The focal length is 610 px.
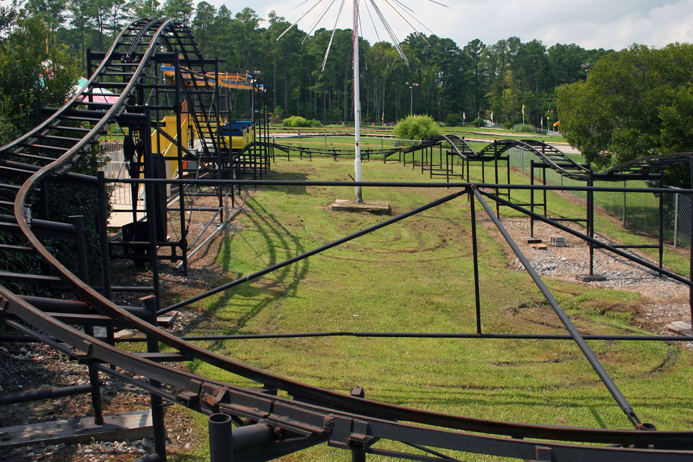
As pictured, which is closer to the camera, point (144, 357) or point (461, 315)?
point (144, 357)

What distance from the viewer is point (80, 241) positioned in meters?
4.73

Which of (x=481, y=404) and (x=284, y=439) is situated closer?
(x=284, y=439)

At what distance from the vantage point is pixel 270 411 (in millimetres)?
2116

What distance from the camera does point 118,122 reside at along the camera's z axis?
947cm

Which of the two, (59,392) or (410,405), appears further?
(410,405)

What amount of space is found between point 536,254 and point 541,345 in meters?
7.49

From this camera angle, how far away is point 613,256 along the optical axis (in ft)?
50.6

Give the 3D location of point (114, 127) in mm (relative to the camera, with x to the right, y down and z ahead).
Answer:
(-15577, -6962, 40976)

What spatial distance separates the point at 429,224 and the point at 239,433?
1574 cm

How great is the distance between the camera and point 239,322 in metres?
8.60

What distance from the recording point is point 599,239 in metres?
16.7

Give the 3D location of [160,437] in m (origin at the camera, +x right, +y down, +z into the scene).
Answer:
(-1.16, 1.29, 3.80)

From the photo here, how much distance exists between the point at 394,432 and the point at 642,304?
10.3 metres

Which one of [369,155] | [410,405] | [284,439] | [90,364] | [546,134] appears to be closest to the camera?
[284,439]

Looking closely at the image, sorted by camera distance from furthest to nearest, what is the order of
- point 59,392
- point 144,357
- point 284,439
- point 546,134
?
point 546,134
point 59,392
point 144,357
point 284,439

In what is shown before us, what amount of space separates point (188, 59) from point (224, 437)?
535 inches

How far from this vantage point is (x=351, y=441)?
200 cm

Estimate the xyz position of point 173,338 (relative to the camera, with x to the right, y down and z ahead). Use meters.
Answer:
(-0.71, 0.44, 2.51)

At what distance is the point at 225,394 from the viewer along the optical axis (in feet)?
7.08

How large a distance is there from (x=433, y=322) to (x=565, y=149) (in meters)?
42.4

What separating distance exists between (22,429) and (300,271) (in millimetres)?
7424

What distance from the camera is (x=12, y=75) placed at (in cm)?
988
